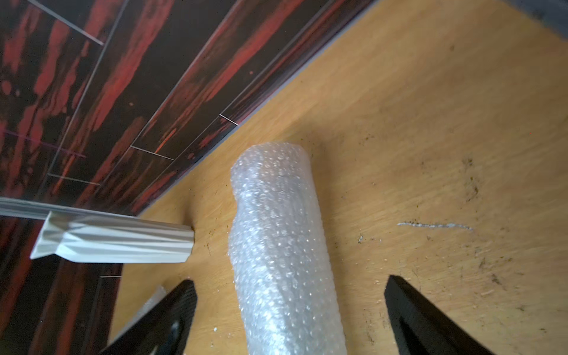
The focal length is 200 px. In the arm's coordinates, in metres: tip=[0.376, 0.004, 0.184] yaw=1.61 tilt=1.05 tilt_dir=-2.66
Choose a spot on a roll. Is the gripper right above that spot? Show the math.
Roll: pixel (276, 239)
Spot straight below the gripper: (382, 283)
Error right in the image ≈ -0.073 m
Error up in the image ≈ 0.038 m
Image right, in the arm's axes = (cos(yaw), sin(yaw)) = (cos(1.61), sin(1.61)) = (-0.039, 0.999)
Image up, in the arm's axes = (-sin(yaw), cos(yaw)) = (-0.999, -0.039)
Move = error right × image right + error up × image up = -0.073 × (-0.039, 0.999) + 0.038 × (-0.999, -0.039) = (-0.035, -0.074) m
Goal = tip + move = (0.376, 0.004) + (-0.035, -0.074) = (0.341, -0.070) m
Length of the move = √((-0.035)² + (-0.074)²) = 0.082 m
Lined up (within 0.02 m)? 0.082 ≥ 0.02, so no
